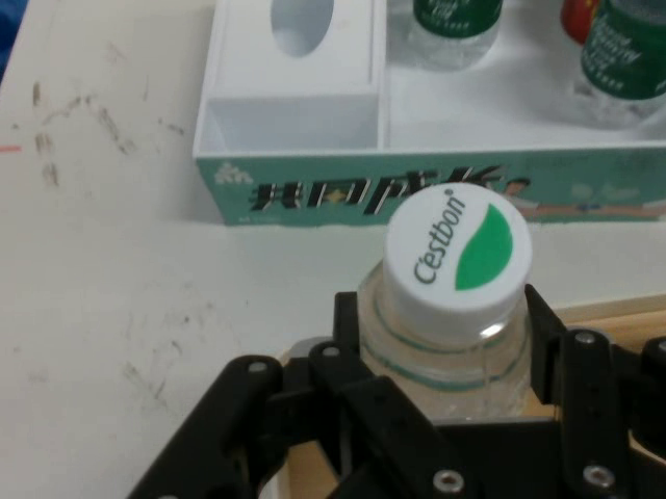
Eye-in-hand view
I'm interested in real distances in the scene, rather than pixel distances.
line length the spot at pixel [441, 448] to the spot at pixel [246, 46]	32.5 centimetres
sensor-to-spot at pixel [281, 103] distance	36.3 centimetres
distant one of the spot at pixel [441, 448], the spot at pixel [324, 56]	The spot at pixel [324, 56]
the spot at pixel [82, 329] camera range	38.9 centimetres
Euclidean distance the spot at pixel [324, 56] to the spot at pixel [281, 103]	3.9 centimetres
the spot at pixel [142, 473] vs the spot at pixel [76, 251] nearer	The spot at pixel [142, 473]
real distance the spot at pixel [82, 329] to the spot at pixel [76, 251]	5.6 centimetres
